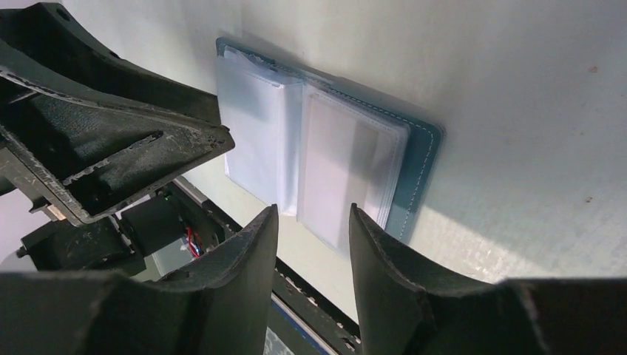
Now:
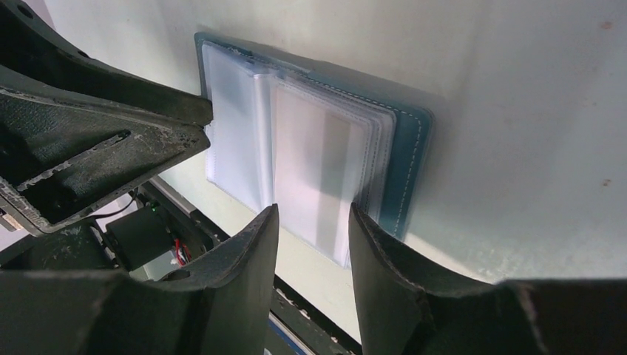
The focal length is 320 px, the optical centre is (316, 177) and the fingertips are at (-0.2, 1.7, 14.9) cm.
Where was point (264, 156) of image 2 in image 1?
[284, 157]
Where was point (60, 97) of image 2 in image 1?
[102, 101]
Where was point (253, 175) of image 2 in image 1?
[270, 173]
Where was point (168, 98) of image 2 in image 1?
[192, 99]
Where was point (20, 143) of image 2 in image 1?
[64, 141]
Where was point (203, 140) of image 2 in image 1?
[229, 141]
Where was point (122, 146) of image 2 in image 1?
[154, 146]
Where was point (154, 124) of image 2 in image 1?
[184, 126]
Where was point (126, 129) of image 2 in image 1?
[159, 130]
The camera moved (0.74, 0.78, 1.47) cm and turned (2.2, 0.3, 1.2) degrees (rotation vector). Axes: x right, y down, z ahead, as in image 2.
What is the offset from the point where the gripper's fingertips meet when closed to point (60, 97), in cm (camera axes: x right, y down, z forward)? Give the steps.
Same point in image 1: (102, 101)
Lens distortion: small
Corrected for the turn = (102, 101) rotated by (-2.2, -0.3, -1.2) degrees = (100, 118)
Disparity in x = 100 − 60 = 40 px
Pixels from centre = 100 − 316 = -216 px
Depth = (focal length × move right − pixels from centre × move ahead) / disparity = (320 × 0.74 − (-216) × 1.47) / 40 = (236.8 − (-317.52)) / 40 = 554.32 / 40 = 13.9 cm
Right of the camera ≈ -11.3 cm
Down from the camera ≈ -3.5 cm
From the fingertips = (right, down, depth) − fingertips = (-11.3, -3.5, 13.9) − (-0.2, 1.7, 14.9) = (-11.1, -5.2, -1.0) cm
If I closed now, would that point be between the fingertips? no
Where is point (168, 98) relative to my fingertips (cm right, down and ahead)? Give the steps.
Same point in image 1: (192, 99)
Lens distortion: small
Corrected for the turn = (192, 99) rotated by (-2.2, -0.3, -1.2) degrees = (190, 114)
Disparity in x = 190 − 168 = 22 px
Pixels from centre = 190 − 316 = -126 px
Depth = (focal length × move right − pixels from centre × move ahead) / disparity = (320 × 0.74 − (-126) × 1.47) / 22 = (236.8 − (-185.22)) / 22 = 422.02 / 22 = 19.2 cm
Right of the camera = (x − centre x) × depth / focal length = (168 − 316) × 19.2 / 320 = -8.9 cm
Down from the camera = (y − centre y) × depth / focal length = (98 − 177) × 19.2 / 320 = -4.7 cm
From the fingertips = (right, down, depth) − fingertips = (-8.9, -4.7, 19.2) − (-0.2, 1.7, 14.9) = (-8.7, -6.4, 4.3) cm
If I closed now, would that point be between the fingertips? no
